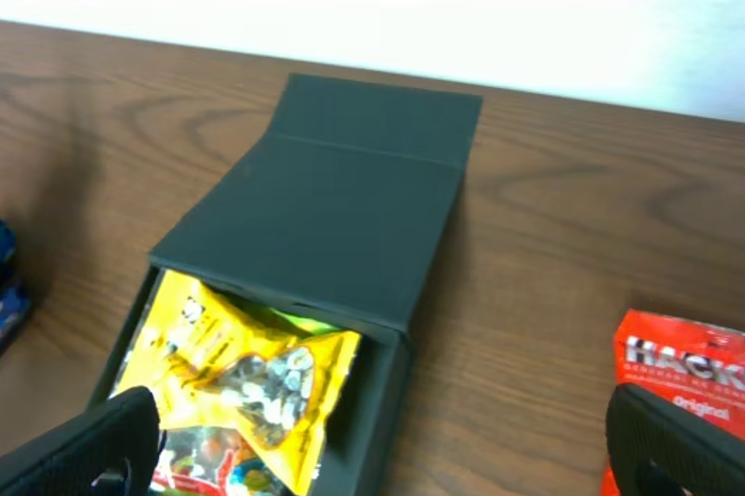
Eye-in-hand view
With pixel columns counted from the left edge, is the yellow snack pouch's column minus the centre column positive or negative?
negative
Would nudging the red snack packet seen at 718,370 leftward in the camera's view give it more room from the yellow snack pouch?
no
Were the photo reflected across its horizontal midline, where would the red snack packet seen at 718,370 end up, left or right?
right
